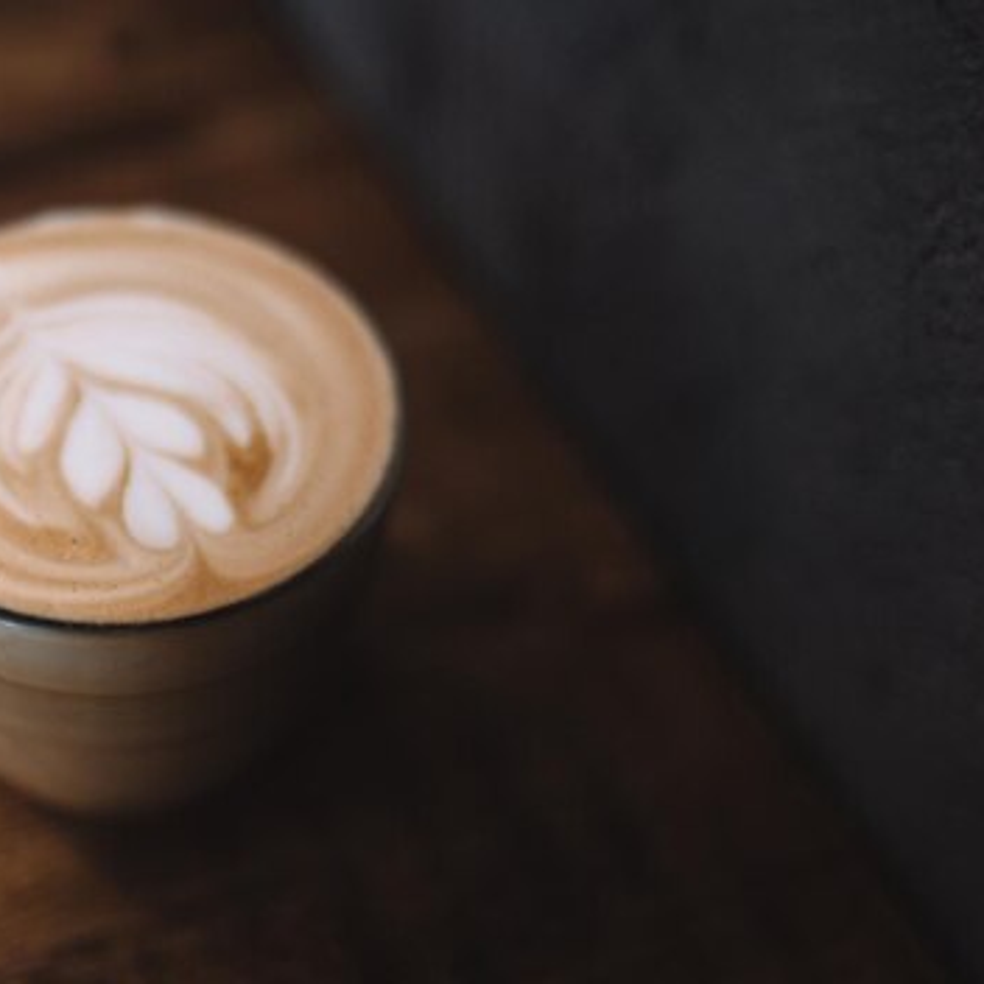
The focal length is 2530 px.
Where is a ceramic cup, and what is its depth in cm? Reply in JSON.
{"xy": [107, 669], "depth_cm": 35.7}
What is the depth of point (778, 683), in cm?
43.8
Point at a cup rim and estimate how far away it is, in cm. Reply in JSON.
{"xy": [74, 624], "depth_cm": 35.0}
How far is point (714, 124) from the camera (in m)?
0.406
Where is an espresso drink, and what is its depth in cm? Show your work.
Pixel: (110, 496)
Edge pixels: (104, 211), (116, 809)
Span in pixels = √((116 − 104)² + (809 − 211)²) = 598 px
Actual span ≈ 9.0 cm
Distance from the camera = focal length × actual span / span in pixels = 2530 × 9.0 / 598 = 38.1 cm
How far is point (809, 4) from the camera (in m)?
0.377
